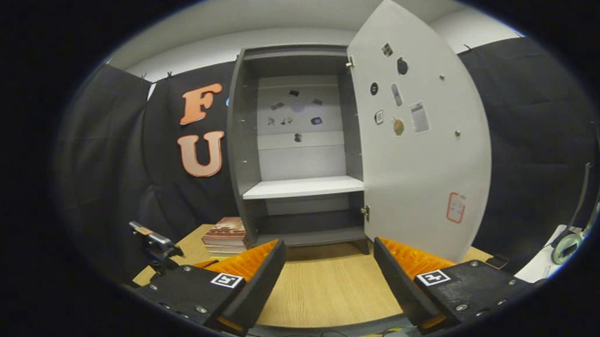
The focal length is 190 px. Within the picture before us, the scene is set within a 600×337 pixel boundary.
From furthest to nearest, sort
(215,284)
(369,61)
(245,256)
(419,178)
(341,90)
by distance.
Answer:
(341,90)
(369,61)
(419,178)
(245,256)
(215,284)

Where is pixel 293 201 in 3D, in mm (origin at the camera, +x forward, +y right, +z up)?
(924, -38, -192)

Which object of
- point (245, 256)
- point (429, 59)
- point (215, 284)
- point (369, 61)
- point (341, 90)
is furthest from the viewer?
point (341, 90)

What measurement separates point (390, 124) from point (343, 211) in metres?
0.657

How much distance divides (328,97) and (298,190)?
1.786 ft

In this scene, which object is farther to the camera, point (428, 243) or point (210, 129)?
point (210, 129)

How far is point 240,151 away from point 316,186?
0.931ft

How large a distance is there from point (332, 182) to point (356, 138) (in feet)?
0.657

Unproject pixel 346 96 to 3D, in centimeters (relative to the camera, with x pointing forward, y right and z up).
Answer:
(66.6, 17.6, 32.8)

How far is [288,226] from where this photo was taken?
79.8cm

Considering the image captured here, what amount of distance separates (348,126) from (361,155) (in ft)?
0.654

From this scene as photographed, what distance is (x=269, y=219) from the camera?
88.8 cm

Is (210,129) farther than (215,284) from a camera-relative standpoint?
Yes

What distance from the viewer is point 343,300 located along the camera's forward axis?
39.0cm

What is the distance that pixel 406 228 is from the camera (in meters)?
0.303

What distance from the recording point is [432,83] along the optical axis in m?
0.183

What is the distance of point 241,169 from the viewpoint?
58.2cm

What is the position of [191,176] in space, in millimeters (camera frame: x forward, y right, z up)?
(1020, -686, -57)

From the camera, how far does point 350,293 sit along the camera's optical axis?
41.5cm

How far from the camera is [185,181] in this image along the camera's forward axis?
1.022 m

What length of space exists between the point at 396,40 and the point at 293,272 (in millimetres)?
812

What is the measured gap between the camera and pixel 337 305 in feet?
1.234
